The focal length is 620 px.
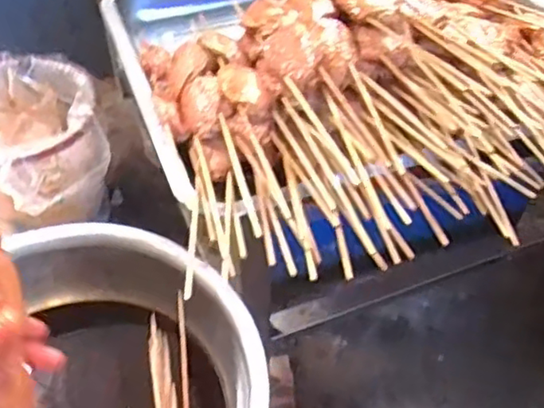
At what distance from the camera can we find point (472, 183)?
0.438 m

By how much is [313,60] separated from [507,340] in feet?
2.221

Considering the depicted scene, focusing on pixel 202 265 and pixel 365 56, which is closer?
pixel 365 56

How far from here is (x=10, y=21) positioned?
1.189m

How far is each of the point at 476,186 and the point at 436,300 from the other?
61.1 centimetres

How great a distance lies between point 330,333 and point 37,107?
586 mm

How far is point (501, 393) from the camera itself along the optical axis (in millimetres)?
915

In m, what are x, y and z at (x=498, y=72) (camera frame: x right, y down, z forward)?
(0.184, -0.107, 0.503)

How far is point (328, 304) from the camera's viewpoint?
85.3cm

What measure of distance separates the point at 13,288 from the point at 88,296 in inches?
9.91

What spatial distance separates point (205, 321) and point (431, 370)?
1.553 feet

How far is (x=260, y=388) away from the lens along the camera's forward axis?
0.555m

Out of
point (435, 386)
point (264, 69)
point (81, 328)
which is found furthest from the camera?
point (435, 386)

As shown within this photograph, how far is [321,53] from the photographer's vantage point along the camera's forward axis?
18.08 inches

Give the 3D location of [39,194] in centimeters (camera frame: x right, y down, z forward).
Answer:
(-33.5, -1.4, 92.2)

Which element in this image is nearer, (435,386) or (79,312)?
(79,312)

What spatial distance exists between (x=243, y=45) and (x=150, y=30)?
17.4 centimetres

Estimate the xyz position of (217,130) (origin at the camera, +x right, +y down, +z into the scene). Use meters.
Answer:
(-0.041, -0.056, 0.478)

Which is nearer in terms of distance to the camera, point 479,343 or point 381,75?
point 381,75

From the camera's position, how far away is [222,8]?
25.89 inches

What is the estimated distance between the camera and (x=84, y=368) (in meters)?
0.647

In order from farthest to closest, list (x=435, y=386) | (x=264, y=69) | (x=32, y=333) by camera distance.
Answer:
(x=435, y=386) > (x=264, y=69) > (x=32, y=333)

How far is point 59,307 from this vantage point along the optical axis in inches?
26.73
